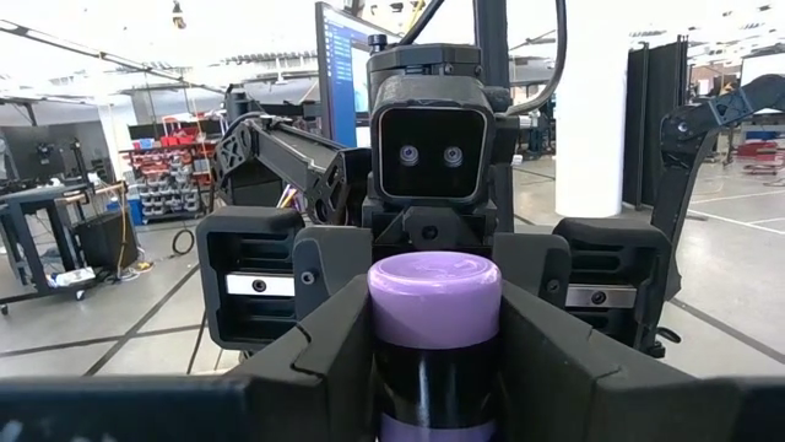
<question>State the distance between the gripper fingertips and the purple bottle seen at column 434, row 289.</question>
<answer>around 25 millimeters</answer>
